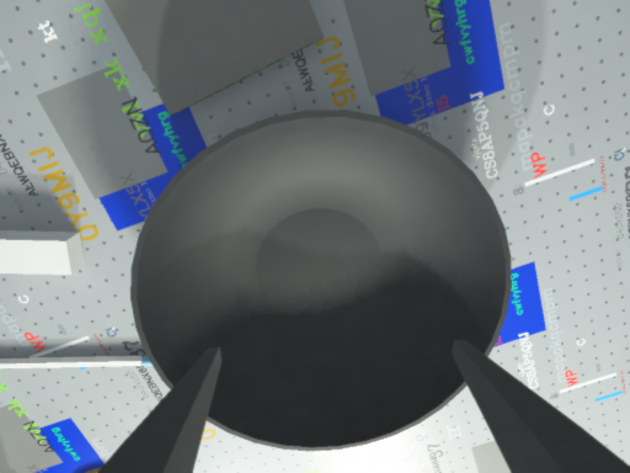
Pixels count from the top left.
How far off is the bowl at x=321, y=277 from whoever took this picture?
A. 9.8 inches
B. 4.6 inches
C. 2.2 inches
A
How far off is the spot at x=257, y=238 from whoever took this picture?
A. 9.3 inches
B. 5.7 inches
A
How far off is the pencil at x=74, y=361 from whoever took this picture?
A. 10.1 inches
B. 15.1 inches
A
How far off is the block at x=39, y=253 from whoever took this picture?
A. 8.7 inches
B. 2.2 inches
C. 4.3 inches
A
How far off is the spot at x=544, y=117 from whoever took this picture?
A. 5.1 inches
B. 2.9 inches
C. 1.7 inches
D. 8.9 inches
D
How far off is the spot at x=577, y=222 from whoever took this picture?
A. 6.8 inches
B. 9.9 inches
B
